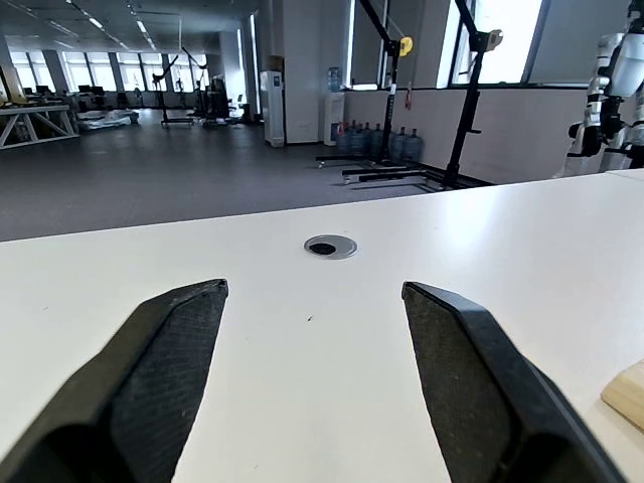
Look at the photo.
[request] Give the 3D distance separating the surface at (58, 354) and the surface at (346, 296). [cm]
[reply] approximately 19.9 cm
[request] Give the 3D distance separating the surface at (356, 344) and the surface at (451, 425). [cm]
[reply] approximately 13.7 cm
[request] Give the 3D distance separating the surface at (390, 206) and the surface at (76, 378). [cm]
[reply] approximately 43.2 cm
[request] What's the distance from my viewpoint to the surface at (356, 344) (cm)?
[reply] approximately 20.4 cm
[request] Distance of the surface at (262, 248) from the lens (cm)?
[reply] approximately 32.5 cm
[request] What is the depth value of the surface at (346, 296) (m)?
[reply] approximately 0.252 m
